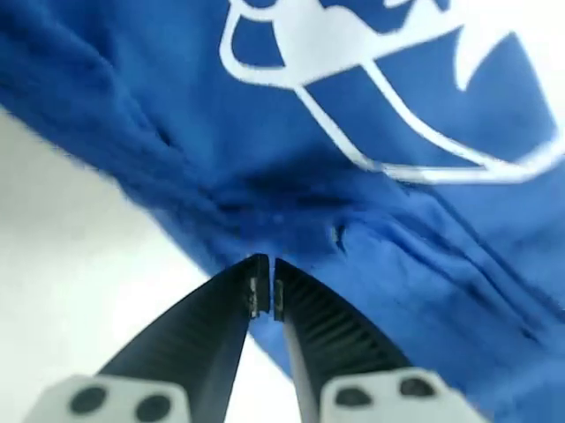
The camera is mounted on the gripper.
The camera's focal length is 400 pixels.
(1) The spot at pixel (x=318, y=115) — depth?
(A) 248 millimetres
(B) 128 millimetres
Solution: B
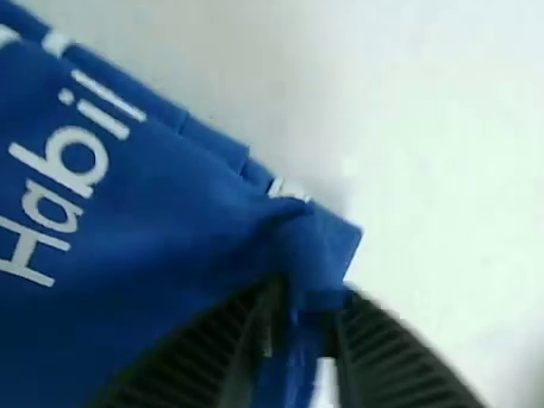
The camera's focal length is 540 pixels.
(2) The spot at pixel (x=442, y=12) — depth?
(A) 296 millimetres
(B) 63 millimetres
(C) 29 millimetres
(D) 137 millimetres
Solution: D
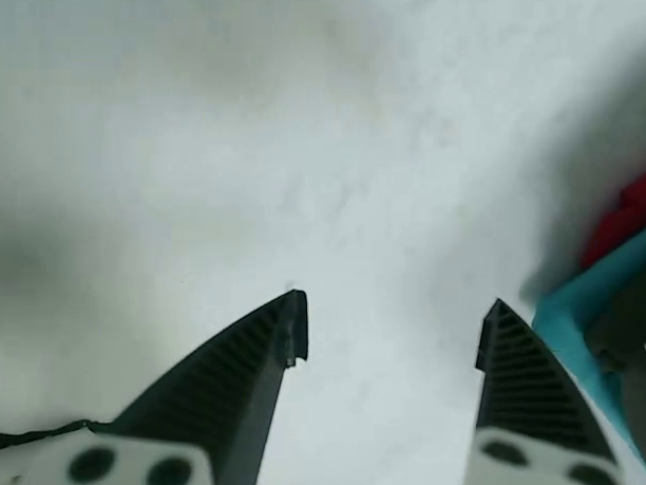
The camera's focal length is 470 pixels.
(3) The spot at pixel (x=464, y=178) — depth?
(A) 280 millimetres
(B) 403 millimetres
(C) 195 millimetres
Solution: C
